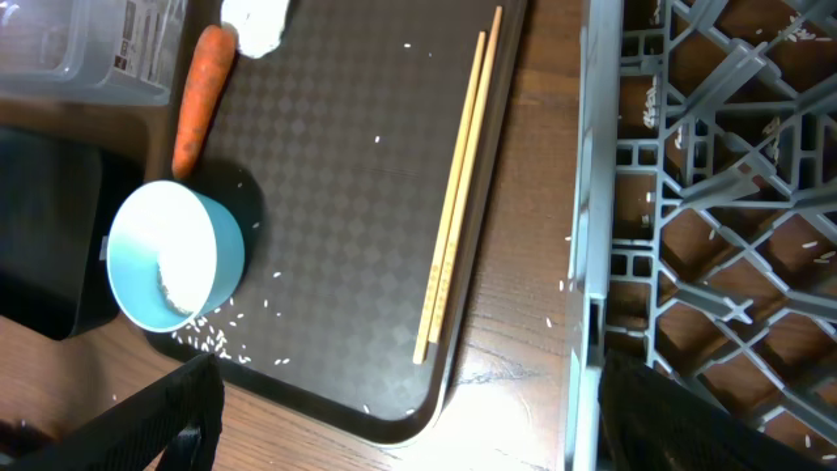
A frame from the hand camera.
Prompt: which direction does the carrot located at 213,56 need to go to line up with the gripper, right or left as seen in the picture?
Response: right

Prompt: As seen in the frame, should the small cup located at 170,221 be carried up or down to reach the carrot located at 213,56?
Response: up

Prompt: Does the gripper lie to the right of the small cup located at 170,221 in the frame?
Response: yes

